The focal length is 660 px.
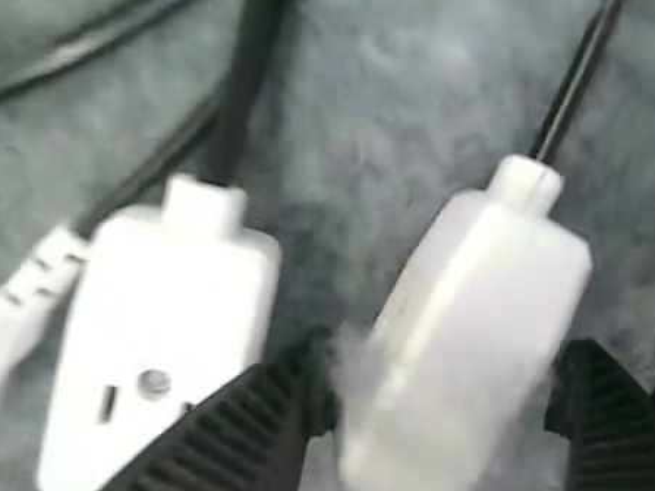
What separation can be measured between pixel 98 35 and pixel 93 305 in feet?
0.146

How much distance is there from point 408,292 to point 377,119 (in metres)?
0.030

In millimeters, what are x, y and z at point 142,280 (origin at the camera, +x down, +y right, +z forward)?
(5, -28, 103)

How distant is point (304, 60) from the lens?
0.362 feet

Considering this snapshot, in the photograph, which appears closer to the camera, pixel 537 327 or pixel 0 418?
pixel 537 327

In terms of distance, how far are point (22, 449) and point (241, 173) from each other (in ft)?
0.226

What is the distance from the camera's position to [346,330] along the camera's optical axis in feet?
0.398

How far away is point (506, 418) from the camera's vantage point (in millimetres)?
99

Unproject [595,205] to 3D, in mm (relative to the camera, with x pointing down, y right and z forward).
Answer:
(-7, 47, 113)

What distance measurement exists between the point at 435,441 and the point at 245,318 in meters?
0.035

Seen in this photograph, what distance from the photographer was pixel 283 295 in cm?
12.1

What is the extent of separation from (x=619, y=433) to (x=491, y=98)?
5.7cm

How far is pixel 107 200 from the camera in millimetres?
119

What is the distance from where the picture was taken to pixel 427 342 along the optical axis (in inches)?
3.84

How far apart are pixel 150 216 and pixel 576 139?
2.82 inches

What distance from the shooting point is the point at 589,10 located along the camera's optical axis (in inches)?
4.14

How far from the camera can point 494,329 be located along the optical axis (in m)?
0.097

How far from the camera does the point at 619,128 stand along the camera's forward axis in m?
0.110

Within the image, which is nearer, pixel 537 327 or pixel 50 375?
pixel 537 327

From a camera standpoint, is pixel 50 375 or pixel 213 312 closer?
pixel 213 312

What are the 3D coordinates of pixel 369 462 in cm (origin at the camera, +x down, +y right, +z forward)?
(3.3, 0.7, 10.1)
